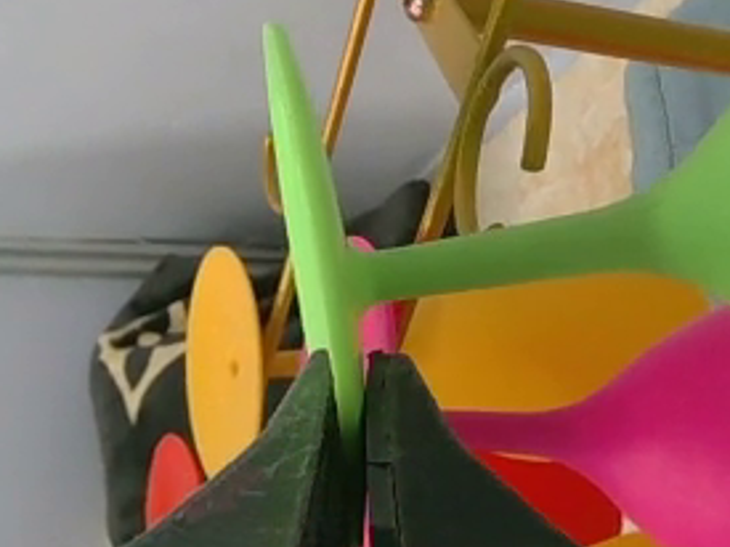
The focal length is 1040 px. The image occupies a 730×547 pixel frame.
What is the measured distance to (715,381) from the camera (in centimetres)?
21.9

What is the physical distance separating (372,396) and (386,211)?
0.798 m

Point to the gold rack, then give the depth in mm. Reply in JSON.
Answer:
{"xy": [609, 25], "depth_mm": 216}

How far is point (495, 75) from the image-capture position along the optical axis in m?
0.173

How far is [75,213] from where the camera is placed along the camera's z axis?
3.234 feet

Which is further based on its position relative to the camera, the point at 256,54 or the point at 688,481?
the point at 256,54

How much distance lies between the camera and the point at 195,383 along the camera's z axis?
350mm

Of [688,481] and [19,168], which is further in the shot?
[19,168]

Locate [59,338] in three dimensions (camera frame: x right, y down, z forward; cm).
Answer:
(-29.9, 6.3, 103.3)

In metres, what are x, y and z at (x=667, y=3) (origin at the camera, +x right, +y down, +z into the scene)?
(0.195, -0.174, 0.657)

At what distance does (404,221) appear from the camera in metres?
0.900

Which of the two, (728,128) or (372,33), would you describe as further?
(372,33)

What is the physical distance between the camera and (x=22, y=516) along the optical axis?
0.973 m

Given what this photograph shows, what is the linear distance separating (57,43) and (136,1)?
0.253ft

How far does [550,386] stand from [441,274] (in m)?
0.202

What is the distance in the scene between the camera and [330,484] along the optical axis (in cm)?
9.5

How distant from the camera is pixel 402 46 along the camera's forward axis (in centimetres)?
75.3

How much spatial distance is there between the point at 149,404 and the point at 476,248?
769 millimetres
